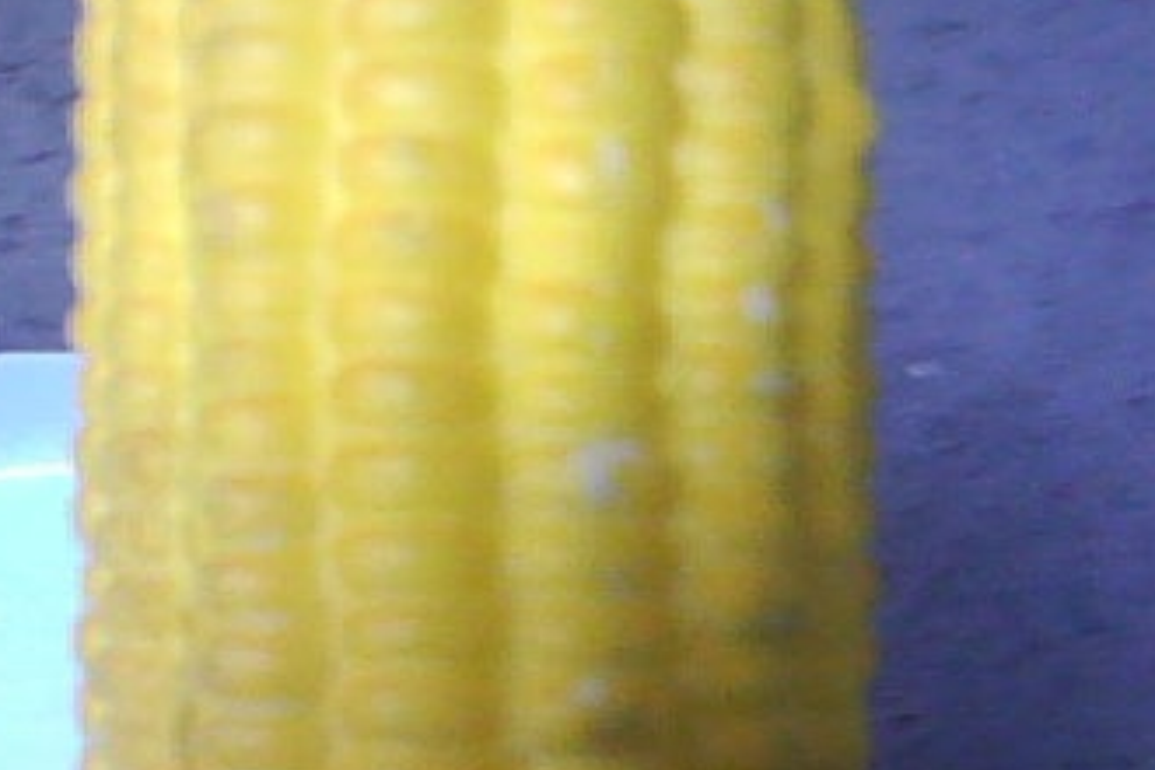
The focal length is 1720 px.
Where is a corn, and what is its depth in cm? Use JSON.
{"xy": [474, 127], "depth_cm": 8.1}
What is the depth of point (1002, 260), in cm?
29.7
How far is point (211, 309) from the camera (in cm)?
8.4
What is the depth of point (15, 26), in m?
0.316
